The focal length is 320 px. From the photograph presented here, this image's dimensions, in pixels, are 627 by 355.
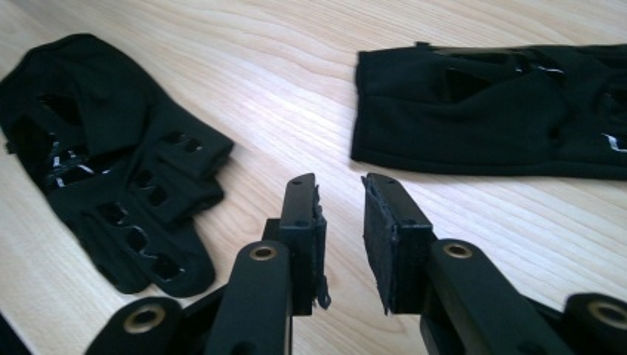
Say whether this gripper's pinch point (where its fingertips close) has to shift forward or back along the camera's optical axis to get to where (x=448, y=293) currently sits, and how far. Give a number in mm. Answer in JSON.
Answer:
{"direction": "back", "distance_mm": 52}

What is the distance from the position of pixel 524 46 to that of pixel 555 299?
160 millimetres

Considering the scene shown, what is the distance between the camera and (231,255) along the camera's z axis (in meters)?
0.175

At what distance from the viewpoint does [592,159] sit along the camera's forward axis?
174mm

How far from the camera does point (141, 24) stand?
0.884 feet

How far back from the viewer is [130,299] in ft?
0.552

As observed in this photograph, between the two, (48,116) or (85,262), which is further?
(48,116)

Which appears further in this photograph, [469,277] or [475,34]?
[475,34]

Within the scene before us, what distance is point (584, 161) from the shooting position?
17.5 centimetres

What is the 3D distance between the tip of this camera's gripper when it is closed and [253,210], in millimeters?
86

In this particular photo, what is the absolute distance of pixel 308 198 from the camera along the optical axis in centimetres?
8.7

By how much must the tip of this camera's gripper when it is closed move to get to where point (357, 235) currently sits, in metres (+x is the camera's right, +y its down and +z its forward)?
(0.015, 0.025, 0.062)

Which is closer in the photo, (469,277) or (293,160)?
(469,277)

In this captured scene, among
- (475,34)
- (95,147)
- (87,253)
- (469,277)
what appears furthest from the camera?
(475,34)

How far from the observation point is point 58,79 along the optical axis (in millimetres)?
222

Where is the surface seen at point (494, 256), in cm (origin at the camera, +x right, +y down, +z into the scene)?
(9.4, 4.1, 16.5)

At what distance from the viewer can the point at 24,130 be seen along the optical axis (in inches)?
8.03

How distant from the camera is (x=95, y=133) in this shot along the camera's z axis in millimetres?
201

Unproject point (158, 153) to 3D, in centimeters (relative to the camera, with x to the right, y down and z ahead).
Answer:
(-9.2, -1.4, 19.1)

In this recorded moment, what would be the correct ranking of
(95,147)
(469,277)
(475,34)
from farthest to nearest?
(475,34) > (95,147) > (469,277)

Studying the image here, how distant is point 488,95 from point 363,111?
0.073m

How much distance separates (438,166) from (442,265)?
12.7cm

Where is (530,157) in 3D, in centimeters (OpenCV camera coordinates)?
(12.1, -1.1, 17.8)

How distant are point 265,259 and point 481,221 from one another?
14.7 centimetres

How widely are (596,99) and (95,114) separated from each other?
0.306 meters

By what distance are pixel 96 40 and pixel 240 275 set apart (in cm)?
27.1

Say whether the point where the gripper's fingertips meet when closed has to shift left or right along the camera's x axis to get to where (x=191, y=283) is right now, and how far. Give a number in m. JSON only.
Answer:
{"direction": "left", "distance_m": 0.068}
